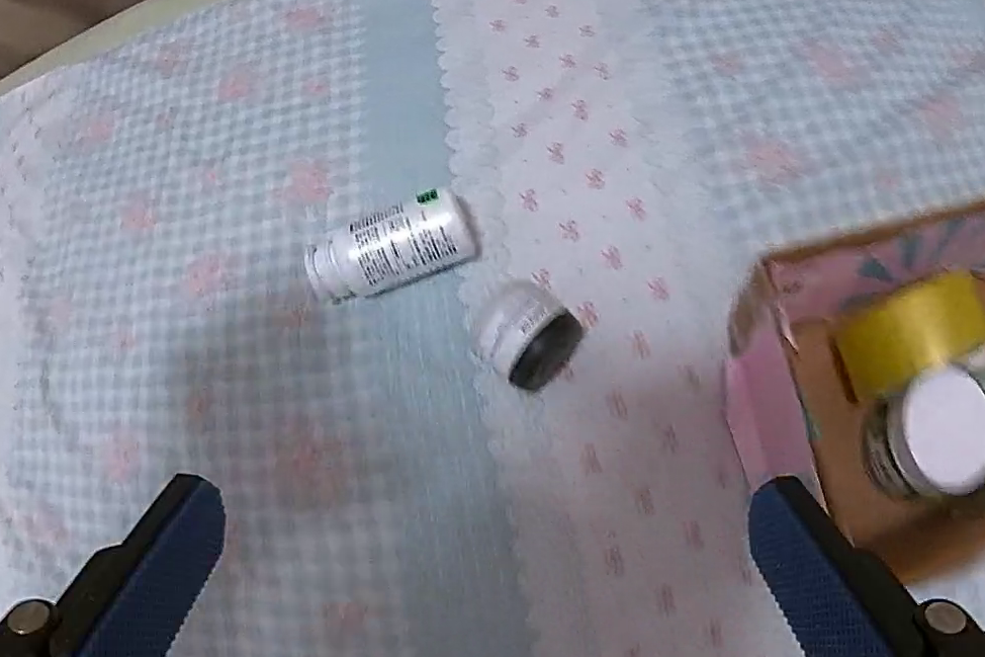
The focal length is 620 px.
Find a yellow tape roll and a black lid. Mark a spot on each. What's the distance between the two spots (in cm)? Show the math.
Yellow tape roll: at (915, 324), depth ≈ 26.6 cm
Black lid: at (545, 352), depth ≈ 34.6 cm
Difference in the image plane ≈ 19.1 cm
Depth difference = 34.6 - 26.6 = 8.0 cm
Straight-line distance = √(difference in the image plane² + depth difference²) = √(19.1² + 8.0²) = 20.7 cm
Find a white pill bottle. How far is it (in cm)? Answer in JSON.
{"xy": [394, 243], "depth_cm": 38.5}
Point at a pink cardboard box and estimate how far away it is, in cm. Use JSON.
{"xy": [762, 395], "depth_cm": 30.3}
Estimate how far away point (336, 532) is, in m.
0.36
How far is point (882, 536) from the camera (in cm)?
29.1
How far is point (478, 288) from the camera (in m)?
0.41
